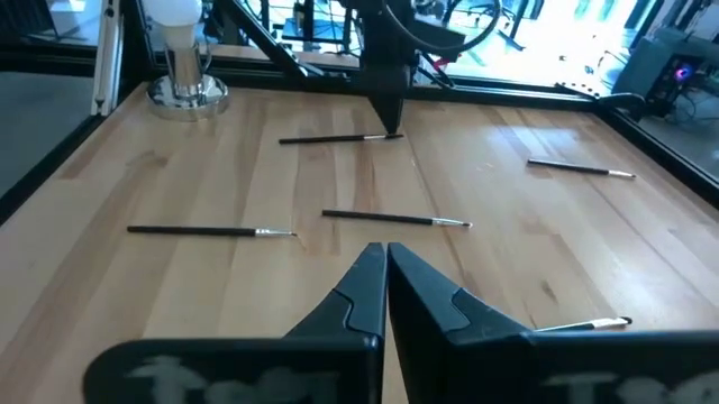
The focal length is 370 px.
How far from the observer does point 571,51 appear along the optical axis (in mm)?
3810

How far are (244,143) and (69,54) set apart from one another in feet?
1.117

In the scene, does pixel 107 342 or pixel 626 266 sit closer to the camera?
pixel 107 342

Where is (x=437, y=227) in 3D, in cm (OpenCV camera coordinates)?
(7.7, 2.7, 35.1)

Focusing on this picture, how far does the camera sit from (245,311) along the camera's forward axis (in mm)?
259

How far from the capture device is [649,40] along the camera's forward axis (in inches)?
111.61

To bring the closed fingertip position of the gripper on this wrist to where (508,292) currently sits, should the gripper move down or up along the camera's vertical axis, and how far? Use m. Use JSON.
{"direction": "down", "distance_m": 0.058}

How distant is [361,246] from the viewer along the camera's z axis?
0.320 meters

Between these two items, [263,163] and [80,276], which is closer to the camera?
[80,276]

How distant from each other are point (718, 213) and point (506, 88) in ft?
1.106

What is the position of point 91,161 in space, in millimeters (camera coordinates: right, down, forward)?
(-271, -39, 370)

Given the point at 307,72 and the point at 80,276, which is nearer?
the point at 80,276

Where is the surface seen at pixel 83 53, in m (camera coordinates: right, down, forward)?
(-0.404, -0.216, 0.535)

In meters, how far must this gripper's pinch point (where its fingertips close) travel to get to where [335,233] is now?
0.222

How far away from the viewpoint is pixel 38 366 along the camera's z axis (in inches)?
8.48

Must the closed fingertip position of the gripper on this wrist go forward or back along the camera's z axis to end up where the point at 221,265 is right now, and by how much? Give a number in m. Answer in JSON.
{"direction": "forward", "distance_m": 0.179}

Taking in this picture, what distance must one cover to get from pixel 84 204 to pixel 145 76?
273mm

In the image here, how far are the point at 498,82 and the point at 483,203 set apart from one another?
1.101ft

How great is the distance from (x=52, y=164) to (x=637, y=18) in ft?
15.423

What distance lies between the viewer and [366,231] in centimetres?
33.6

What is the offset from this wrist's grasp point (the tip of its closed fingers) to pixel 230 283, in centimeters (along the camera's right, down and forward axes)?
(-10.6, 4.5, 16.7)

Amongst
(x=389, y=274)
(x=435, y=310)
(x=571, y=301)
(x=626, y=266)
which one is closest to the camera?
(x=435, y=310)

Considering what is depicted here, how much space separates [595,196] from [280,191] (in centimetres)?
35.8

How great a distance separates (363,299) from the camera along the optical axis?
70 mm

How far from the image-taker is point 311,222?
337 millimetres

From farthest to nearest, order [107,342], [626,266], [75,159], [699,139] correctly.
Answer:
[699,139] > [75,159] > [626,266] > [107,342]

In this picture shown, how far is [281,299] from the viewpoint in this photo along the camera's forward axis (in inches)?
10.64
